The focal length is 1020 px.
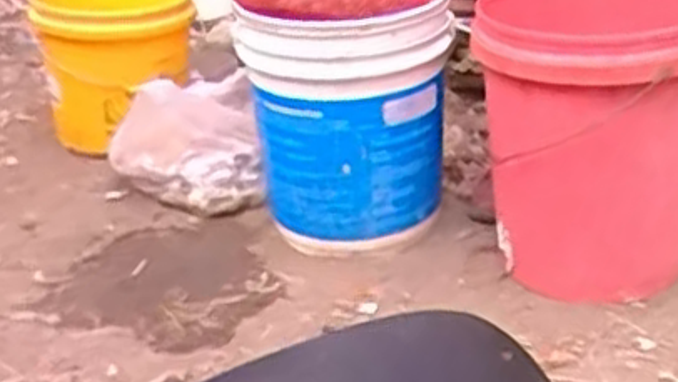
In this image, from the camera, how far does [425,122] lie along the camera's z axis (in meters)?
1.383

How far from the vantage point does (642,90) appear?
113.3cm

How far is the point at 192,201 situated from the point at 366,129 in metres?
0.365

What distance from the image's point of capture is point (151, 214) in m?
1.611

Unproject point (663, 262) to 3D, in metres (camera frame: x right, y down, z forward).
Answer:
(0.418, 0.093, 1.282)

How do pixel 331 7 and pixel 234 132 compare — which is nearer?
pixel 331 7

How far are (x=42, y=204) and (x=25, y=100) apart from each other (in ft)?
1.369

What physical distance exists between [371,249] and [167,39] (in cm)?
51.6

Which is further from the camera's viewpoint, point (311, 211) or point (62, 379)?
point (311, 211)

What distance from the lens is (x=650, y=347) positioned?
3.879 ft

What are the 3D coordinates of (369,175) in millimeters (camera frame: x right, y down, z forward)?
(42, -20, 1367)

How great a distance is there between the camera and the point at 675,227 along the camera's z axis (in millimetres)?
1251

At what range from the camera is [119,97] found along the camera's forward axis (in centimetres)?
172.3

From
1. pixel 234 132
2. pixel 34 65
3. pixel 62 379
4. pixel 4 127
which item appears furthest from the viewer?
pixel 34 65

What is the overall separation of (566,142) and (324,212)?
0.351 meters

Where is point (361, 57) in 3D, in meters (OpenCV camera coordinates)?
(0.029, -0.171, 1.293)

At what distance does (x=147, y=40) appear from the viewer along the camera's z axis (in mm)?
1696

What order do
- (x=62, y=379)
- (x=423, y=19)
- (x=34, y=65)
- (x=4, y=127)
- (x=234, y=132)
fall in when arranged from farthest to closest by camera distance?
(x=34, y=65) > (x=4, y=127) > (x=234, y=132) > (x=423, y=19) > (x=62, y=379)

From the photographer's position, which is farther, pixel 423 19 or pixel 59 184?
pixel 59 184

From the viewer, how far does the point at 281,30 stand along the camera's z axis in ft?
4.314

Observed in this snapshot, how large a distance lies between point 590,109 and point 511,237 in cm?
24.7

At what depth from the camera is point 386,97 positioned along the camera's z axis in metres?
1.315

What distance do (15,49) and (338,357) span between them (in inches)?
82.60
